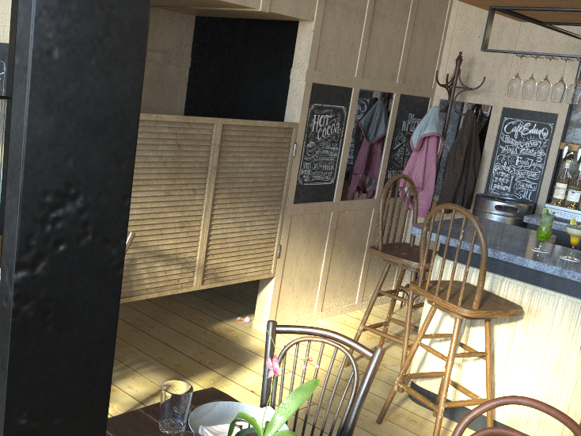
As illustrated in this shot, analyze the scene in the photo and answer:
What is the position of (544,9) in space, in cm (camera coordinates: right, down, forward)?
(121, -101, 358)

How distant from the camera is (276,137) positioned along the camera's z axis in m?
4.26

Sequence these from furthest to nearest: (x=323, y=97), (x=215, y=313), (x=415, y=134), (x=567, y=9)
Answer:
(x=415, y=134), (x=215, y=313), (x=323, y=97), (x=567, y=9)

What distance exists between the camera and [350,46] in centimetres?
459

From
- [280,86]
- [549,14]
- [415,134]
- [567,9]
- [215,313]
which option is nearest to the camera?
[567,9]

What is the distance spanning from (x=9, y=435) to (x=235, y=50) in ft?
19.2

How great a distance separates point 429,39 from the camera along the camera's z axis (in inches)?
209

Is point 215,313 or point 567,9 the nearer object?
point 567,9

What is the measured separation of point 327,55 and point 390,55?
716 mm

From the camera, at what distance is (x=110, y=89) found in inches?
10.1

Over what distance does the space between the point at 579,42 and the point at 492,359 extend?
7.86 ft

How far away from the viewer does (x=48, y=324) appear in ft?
0.85

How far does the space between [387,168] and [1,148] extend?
3.10m

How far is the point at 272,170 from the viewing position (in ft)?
14.1

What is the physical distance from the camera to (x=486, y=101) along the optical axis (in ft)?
17.4

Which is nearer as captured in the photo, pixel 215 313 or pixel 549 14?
pixel 549 14

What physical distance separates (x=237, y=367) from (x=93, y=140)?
12.7ft

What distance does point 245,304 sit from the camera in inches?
204

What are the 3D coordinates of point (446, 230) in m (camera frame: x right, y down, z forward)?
(0.82, 0.07, 3.84)

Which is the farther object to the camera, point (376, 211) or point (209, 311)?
point (376, 211)

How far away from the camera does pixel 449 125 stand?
18.0ft

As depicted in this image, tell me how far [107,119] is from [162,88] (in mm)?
4703

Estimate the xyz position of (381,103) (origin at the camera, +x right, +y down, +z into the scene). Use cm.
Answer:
(63, -80, 504)
